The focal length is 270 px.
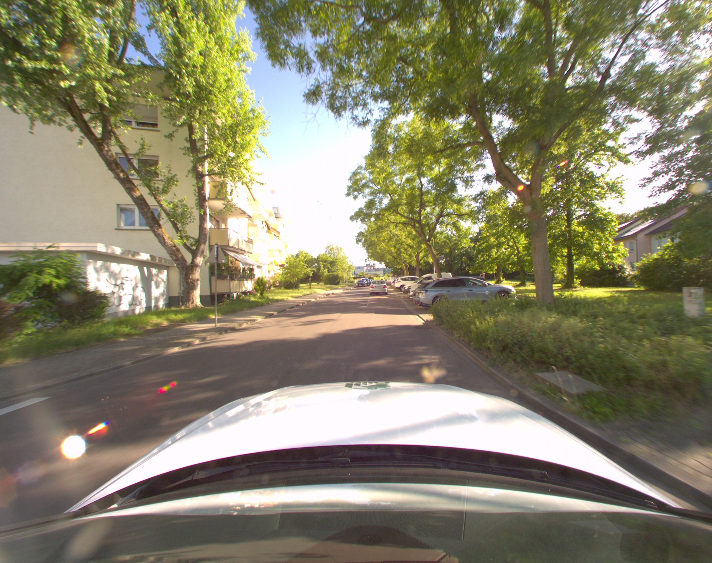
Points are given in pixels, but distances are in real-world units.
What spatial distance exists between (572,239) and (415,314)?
16.5 meters

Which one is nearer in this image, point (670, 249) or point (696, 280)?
point (670, 249)

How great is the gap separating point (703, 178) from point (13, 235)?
30.6 metres

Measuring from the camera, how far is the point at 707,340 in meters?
3.89

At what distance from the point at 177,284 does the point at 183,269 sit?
281 centimetres

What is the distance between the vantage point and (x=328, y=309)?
1508 centimetres

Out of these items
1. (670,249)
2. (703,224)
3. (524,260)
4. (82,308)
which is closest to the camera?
(82,308)

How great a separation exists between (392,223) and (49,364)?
76.0ft

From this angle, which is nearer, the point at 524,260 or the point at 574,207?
the point at 574,207

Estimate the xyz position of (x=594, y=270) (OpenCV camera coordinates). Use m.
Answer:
(23.73, -1.04, 26.50)

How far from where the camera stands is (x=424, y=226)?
928 inches

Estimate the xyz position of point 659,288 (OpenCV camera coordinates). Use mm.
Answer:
(20090, 464, 17470)

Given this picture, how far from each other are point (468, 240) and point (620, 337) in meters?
67.7

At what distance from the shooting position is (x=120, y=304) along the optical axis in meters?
11.5

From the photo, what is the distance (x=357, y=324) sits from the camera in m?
9.60

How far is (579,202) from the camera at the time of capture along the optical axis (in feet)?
66.0

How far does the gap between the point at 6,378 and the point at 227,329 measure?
5.16 meters

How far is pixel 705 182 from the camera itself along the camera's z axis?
9.58m

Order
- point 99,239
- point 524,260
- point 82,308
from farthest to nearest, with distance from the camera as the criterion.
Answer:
point 524,260
point 99,239
point 82,308

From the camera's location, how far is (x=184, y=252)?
52.0ft

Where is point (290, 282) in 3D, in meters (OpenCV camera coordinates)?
(-8.72, 0.09, 37.24)

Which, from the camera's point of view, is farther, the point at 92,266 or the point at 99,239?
the point at 99,239

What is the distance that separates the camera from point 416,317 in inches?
455
